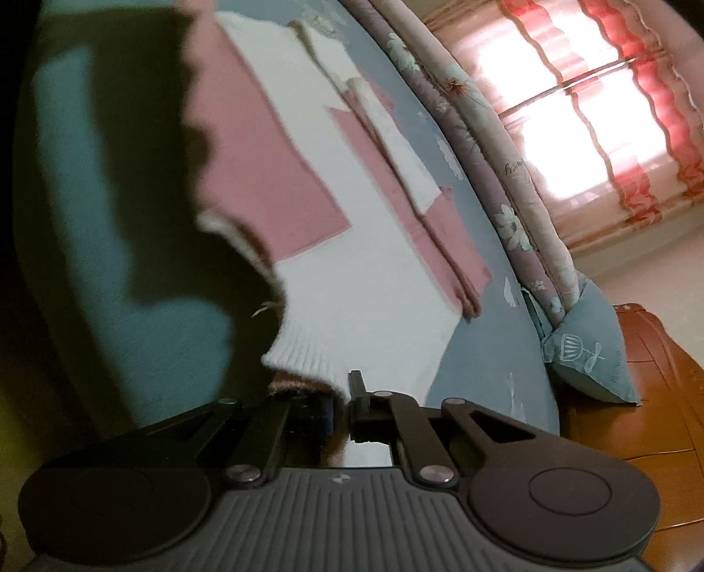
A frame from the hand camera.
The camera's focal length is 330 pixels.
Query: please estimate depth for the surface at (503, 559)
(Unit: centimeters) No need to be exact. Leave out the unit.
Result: 3
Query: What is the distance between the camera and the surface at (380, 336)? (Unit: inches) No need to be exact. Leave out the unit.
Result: 9
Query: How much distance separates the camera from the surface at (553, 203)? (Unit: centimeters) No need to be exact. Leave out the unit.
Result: 196
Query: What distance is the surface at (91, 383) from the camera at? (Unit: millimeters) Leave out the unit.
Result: 92
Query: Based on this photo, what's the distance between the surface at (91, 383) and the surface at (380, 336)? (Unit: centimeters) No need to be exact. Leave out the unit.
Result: 17
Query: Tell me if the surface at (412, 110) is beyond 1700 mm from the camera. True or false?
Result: False
